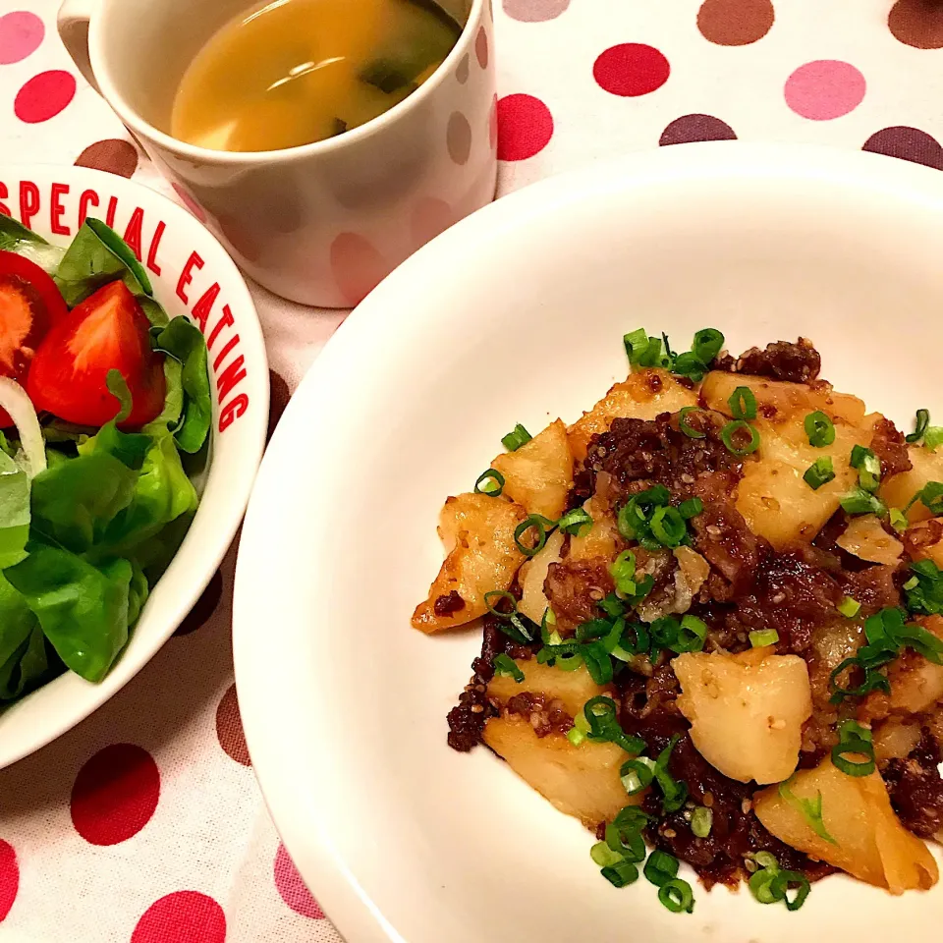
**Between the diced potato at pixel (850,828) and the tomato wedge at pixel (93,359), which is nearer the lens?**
the diced potato

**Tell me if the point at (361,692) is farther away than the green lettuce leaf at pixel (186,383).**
no

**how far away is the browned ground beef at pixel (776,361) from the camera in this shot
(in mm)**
336 mm

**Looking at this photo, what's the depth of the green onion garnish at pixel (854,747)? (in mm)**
295 mm

